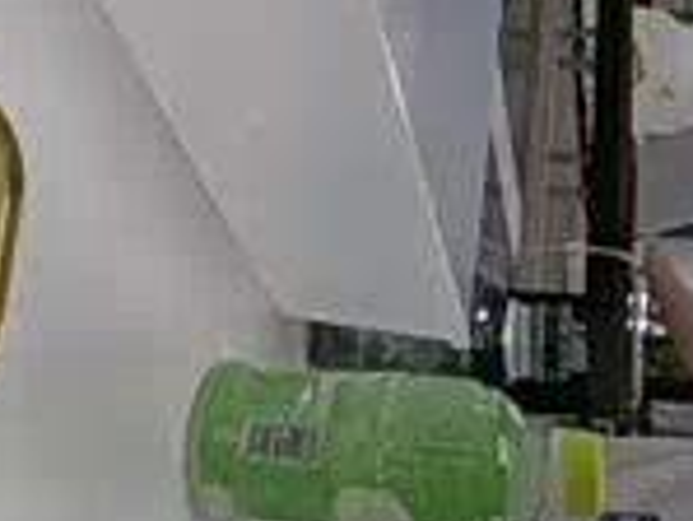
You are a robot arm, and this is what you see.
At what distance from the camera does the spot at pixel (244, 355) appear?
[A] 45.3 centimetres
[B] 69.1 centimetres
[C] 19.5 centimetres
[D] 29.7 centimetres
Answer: [A]
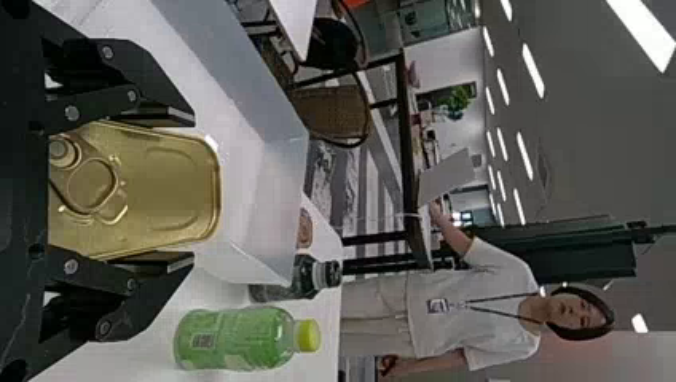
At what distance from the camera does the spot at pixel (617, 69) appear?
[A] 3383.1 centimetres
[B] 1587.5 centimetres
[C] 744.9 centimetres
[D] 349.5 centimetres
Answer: [D]
